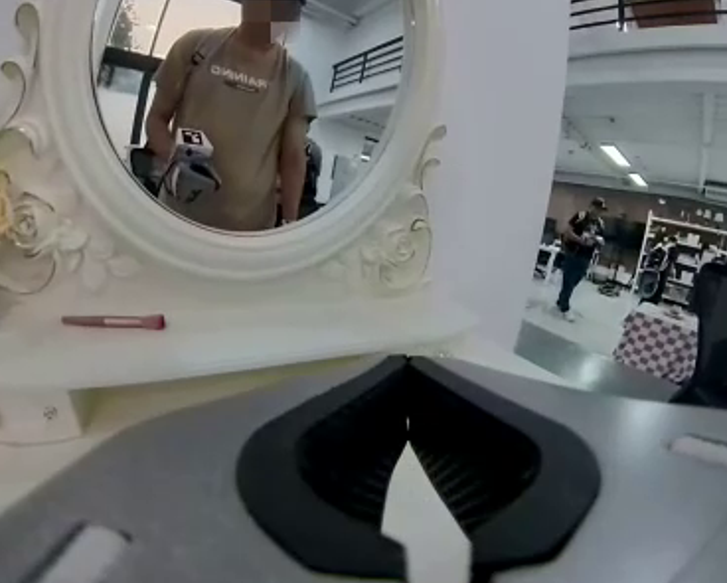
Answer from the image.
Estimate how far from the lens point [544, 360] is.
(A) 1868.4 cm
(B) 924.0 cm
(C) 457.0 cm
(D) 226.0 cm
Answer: D
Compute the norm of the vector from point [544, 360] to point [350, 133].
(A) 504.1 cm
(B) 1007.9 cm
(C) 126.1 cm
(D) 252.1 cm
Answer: D
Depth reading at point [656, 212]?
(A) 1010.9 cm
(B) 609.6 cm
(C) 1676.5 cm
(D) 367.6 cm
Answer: D
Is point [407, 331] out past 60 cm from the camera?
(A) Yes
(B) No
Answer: B
